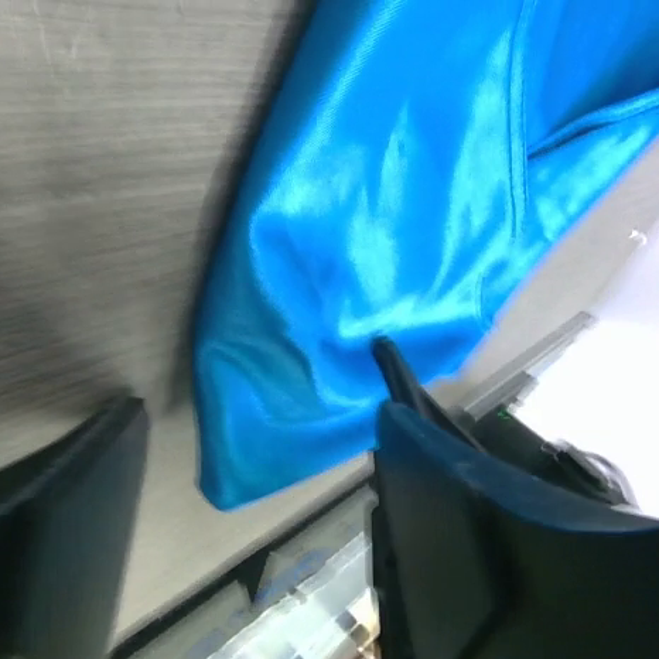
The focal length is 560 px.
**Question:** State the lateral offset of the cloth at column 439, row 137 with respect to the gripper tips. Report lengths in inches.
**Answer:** My estimate is 2.1in right.

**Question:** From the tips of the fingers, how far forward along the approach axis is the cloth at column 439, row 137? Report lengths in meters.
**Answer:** About 0.071m.

